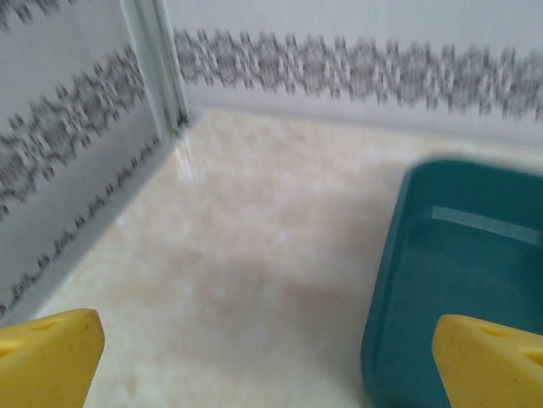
the teal tray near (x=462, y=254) forward offset from the fingertips along the gripper's axis = 17.8 centimeters.
L/R offset from the gripper to the teal tray = Right: 17.3 centimeters.
